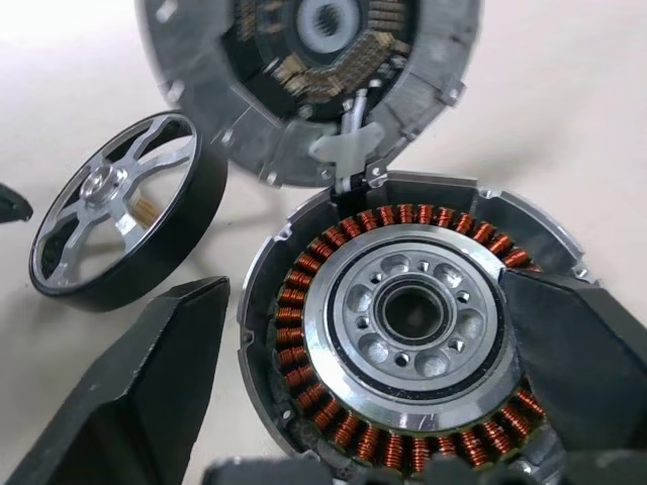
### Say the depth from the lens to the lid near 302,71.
Approximately 112 mm

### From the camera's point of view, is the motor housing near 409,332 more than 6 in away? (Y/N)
N

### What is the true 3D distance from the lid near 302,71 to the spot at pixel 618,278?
Approximately 122 mm

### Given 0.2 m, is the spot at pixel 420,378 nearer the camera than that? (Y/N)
Y

